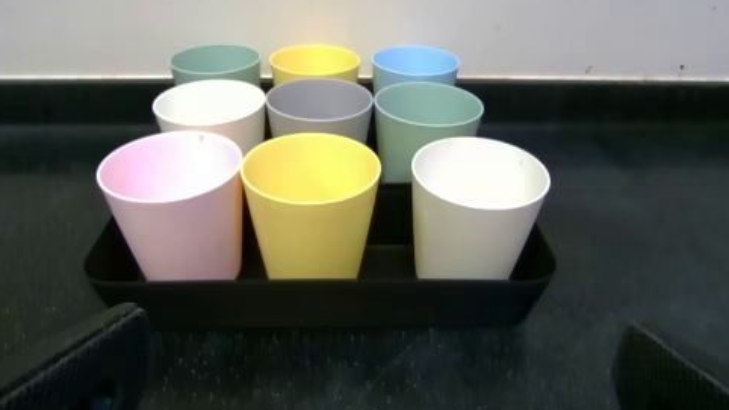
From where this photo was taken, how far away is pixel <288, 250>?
26.1 centimeters
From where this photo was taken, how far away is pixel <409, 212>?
33.3 centimeters
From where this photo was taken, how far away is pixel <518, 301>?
28.0 centimeters
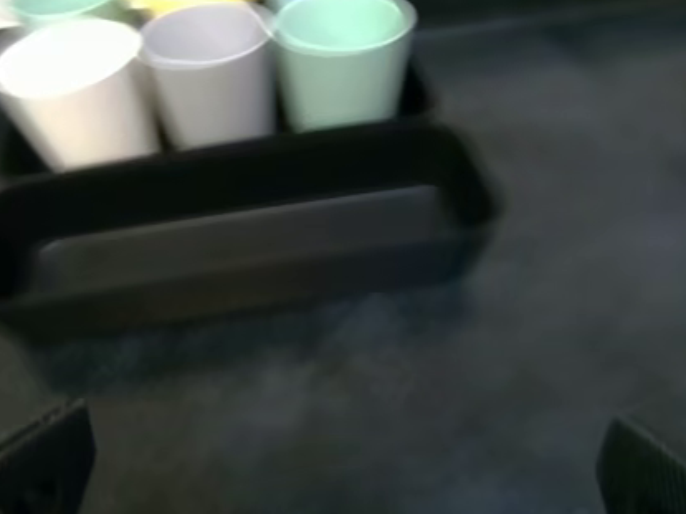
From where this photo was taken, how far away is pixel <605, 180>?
34.4 centimeters
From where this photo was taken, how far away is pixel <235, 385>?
24.9 centimeters
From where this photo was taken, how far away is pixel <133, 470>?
22.1 centimeters
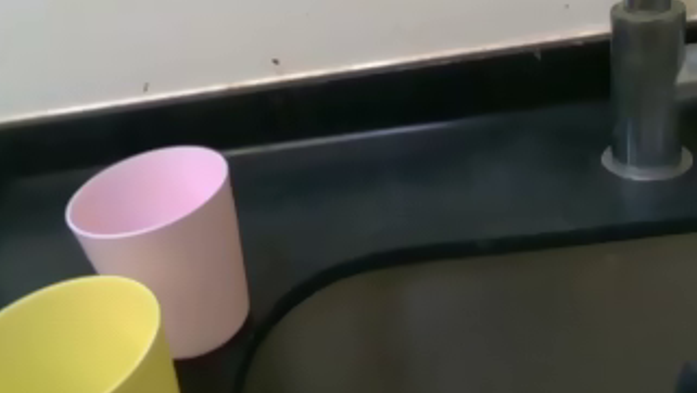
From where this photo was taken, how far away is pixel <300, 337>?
38.0 centimeters
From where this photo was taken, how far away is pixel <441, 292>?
40.2 centimeters
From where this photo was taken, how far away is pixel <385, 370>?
41.7 centimeters
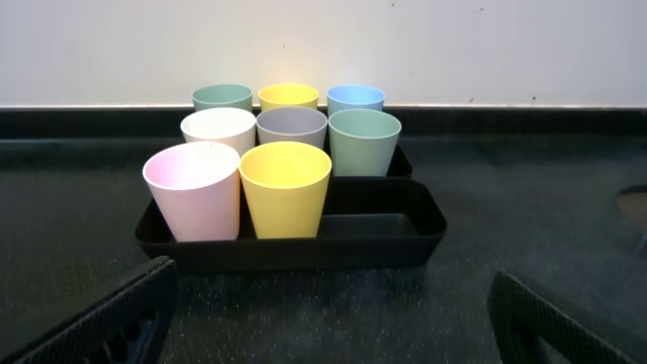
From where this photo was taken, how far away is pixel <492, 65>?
47.3 centimeters
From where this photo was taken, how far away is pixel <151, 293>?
9.1 centimeters
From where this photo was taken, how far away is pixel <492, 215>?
36.5 centimeters
